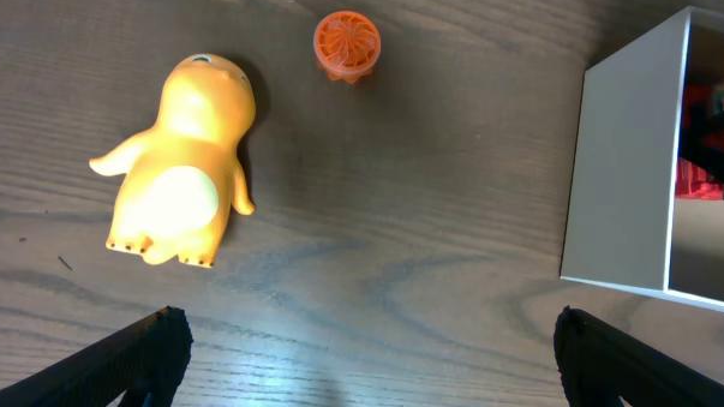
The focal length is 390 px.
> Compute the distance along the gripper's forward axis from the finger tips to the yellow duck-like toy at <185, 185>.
13.8 centimetres.
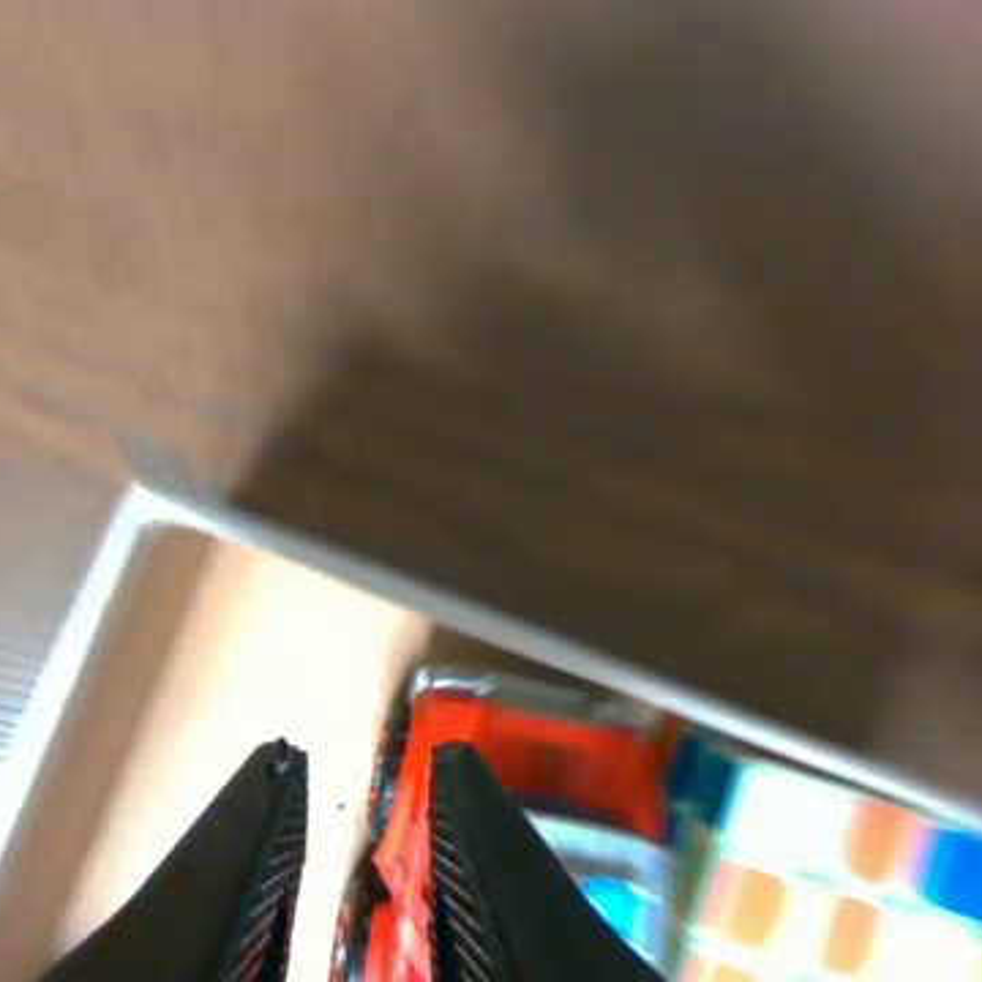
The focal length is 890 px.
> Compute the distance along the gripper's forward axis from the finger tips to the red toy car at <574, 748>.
7.8 centimetres.
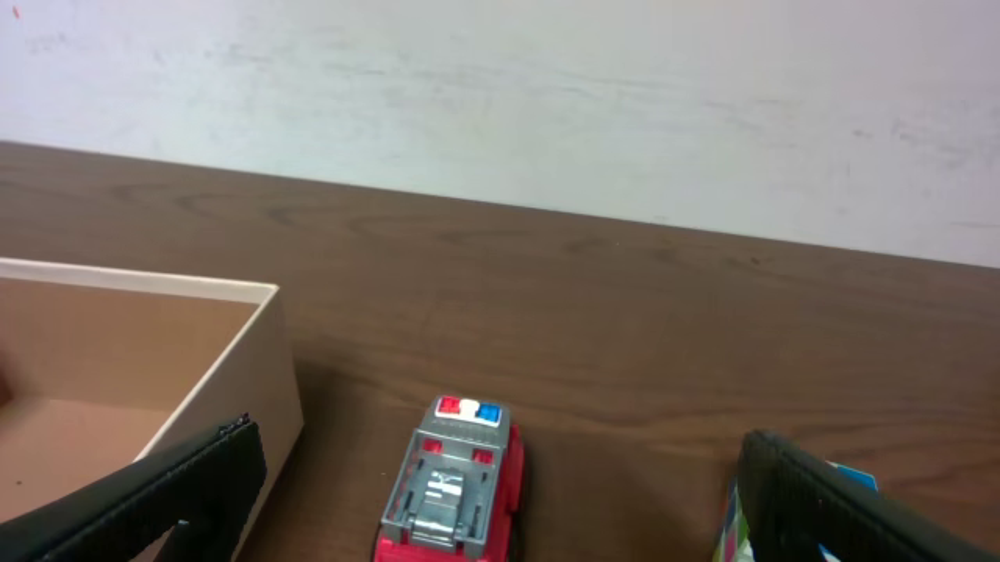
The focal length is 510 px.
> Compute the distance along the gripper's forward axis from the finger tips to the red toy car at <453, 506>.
6.2 centimetres.
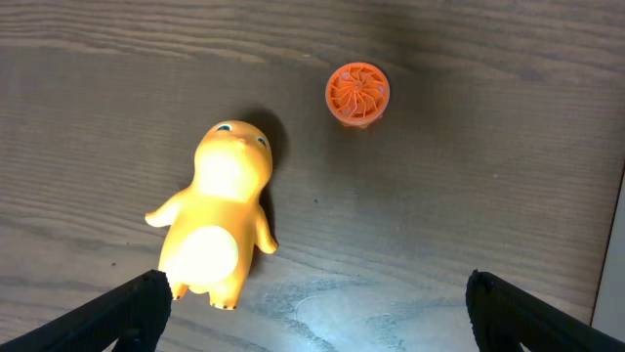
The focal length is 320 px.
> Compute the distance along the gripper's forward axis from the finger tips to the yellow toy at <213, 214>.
12.1 centimetres.
